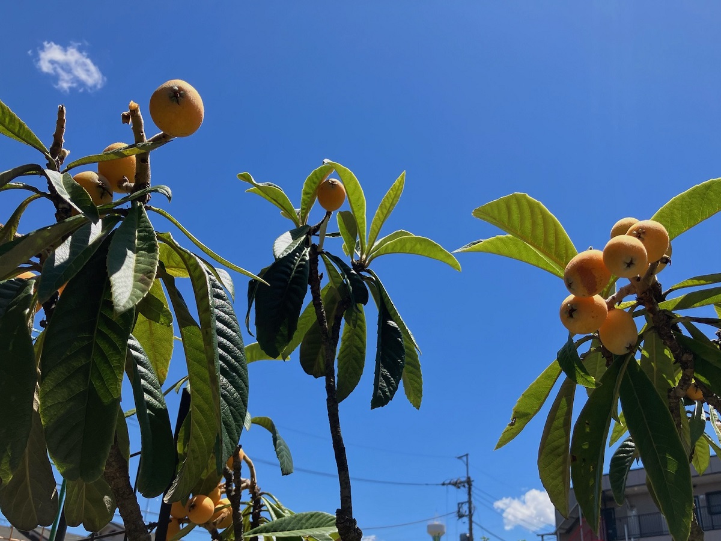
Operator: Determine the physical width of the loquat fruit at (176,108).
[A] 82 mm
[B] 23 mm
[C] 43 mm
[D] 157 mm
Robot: [C] 43 mm
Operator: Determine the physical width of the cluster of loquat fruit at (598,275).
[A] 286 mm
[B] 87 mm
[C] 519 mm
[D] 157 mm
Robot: [B] 87 mm
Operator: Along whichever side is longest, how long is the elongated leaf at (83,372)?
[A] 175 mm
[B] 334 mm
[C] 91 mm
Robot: [A] 175 mm
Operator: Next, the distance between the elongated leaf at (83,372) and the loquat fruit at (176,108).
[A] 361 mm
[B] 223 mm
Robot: [B] 223 mm
